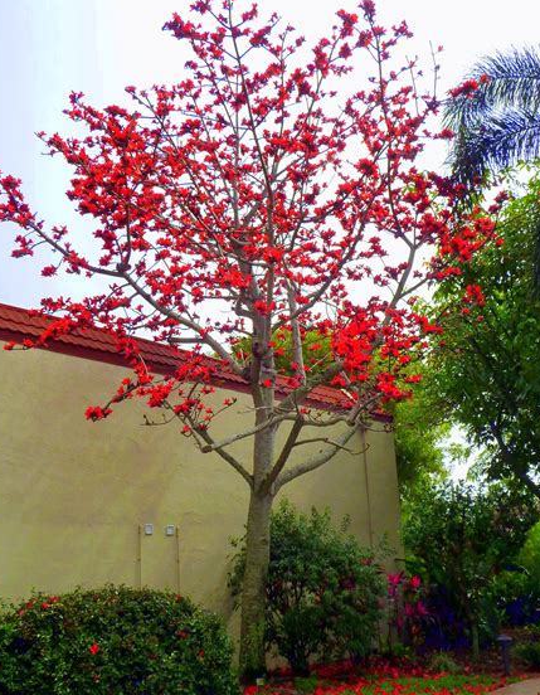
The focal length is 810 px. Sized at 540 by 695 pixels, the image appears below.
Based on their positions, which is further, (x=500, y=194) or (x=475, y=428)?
(x=475, y=428)

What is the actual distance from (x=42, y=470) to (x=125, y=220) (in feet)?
8.19

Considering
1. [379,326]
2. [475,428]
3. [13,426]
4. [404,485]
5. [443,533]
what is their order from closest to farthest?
[13,426], [379,326], [443,533], [475,428], [404,485]

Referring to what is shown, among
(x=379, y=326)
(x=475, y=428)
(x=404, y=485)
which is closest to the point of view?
(x=379, y=326)

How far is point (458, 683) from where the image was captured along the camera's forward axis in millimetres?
8296

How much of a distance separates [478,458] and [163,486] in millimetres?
9881

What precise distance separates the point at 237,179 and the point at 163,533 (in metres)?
3.96

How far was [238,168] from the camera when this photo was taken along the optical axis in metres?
9.07

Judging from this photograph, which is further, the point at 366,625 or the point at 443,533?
the point at 443,533

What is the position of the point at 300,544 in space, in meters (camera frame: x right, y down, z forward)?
(0.33, 2.14, 8.86)

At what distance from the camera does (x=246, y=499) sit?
9734mm

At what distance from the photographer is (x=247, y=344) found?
45.8ft

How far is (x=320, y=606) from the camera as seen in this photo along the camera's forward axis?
829 cm

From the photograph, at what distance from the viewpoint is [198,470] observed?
9.22 m

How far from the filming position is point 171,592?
8.31 m

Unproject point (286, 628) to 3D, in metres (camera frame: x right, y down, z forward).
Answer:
(0.17, 2.90, 8.44)

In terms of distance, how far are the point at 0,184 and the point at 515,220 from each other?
23.4 feet

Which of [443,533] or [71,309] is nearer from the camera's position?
[71,309]

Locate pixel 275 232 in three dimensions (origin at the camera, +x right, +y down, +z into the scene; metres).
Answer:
(0.06, -1.29, 9.09)

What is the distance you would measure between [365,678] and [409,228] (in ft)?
15.5

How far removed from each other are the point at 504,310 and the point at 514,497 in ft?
9.32

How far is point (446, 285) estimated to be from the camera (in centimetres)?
1220

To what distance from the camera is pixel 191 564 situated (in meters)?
8.80
